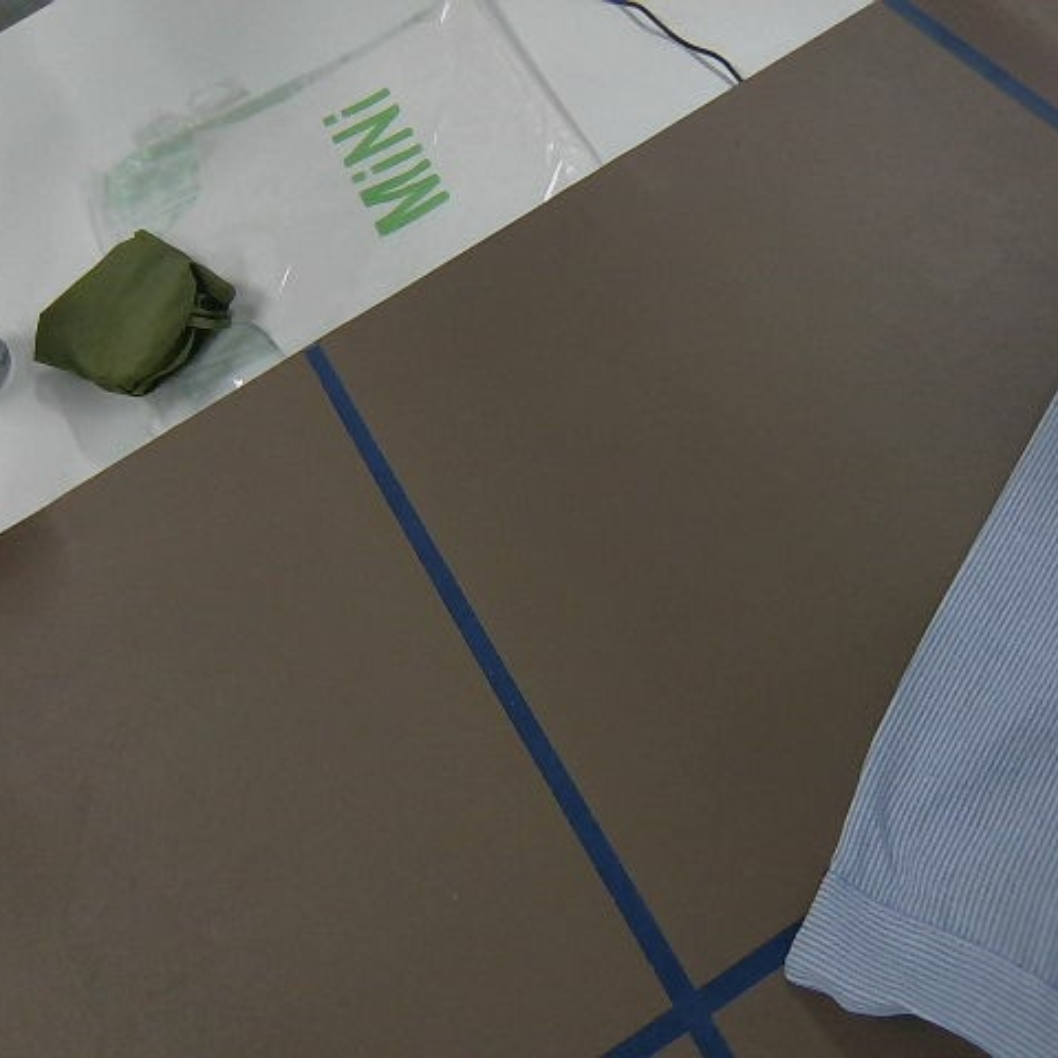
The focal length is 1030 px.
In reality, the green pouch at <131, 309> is eleven centimetres wide.
